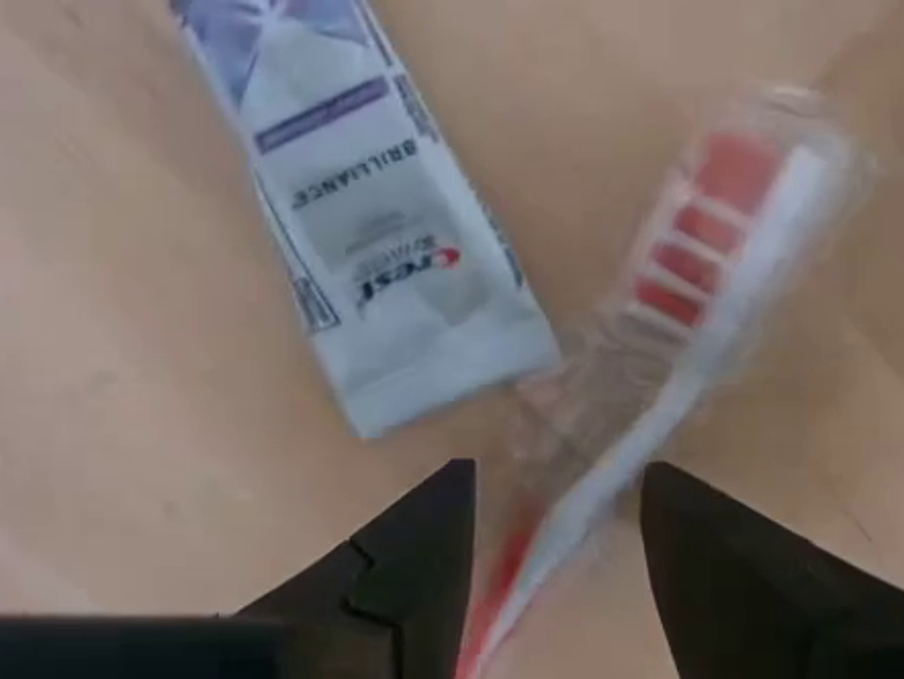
If you stood in front of the camera looking at it, would the red-and-white toothbrush at (718, 225) be on your right?
No.

Starting at the red-and-white toothbrush at (718, 225) in the picture, which direction, right or left, leads horizontally to the white-and-blue toothpaste tube at (360, 225)?
Left.

